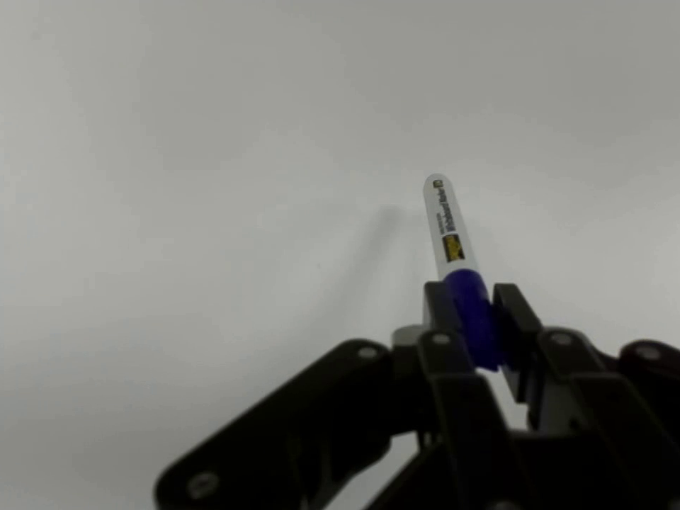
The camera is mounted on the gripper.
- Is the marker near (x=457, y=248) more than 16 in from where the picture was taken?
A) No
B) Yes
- A
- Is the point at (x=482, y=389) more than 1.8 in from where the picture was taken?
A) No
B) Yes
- B
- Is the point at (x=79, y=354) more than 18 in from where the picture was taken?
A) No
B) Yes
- A
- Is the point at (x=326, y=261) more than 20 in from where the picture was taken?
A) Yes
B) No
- B
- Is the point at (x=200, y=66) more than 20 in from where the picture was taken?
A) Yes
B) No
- B
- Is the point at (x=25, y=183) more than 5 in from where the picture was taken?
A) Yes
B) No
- A
